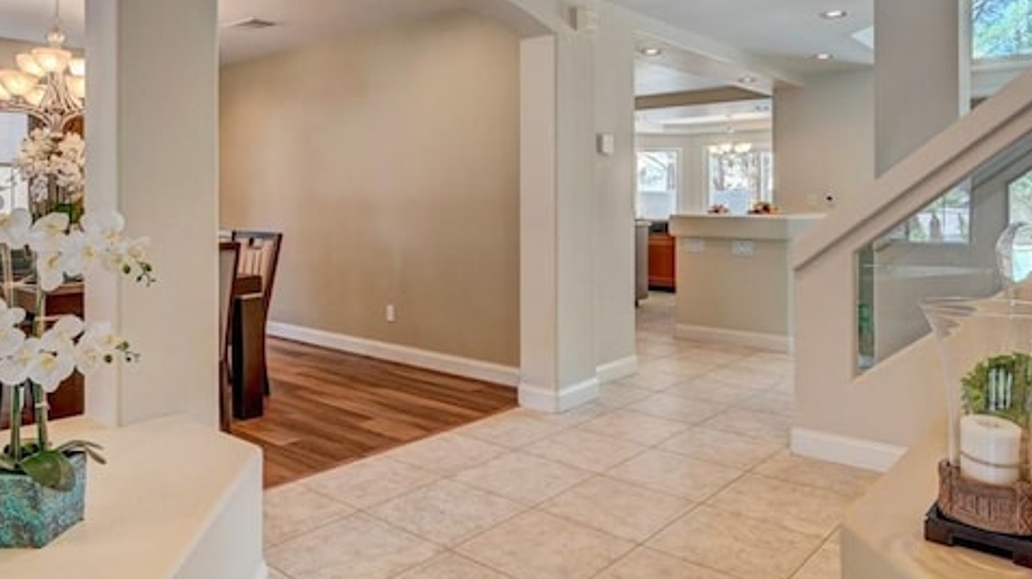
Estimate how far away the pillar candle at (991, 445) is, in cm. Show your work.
Edge pixels: (990, 415), (990, 484)
Real size ≈ 12.4 cm
Size in pixels = 484 − 415 = 69 px
Focal length ≈ 740 px
Depth = focal length × real size / size in pixels = 740 × 12.4 / 69 = 133.0 cm
